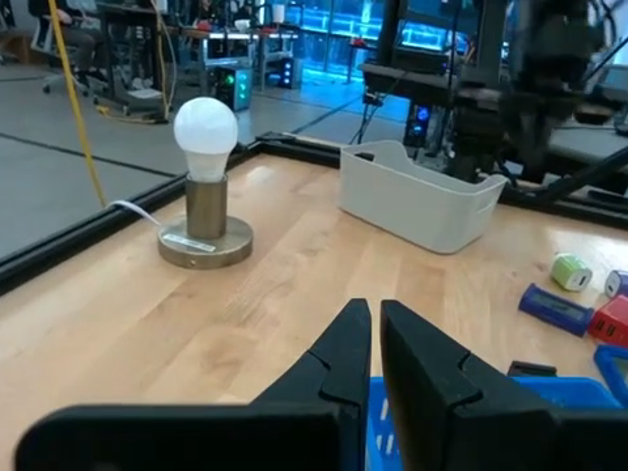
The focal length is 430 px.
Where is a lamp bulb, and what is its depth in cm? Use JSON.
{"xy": [204, 119], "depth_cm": 38.4}
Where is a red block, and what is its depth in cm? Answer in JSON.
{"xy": [626, 322], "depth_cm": 37.5}
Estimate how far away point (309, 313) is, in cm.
37.6
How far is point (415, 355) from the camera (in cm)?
7.5
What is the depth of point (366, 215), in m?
0.57
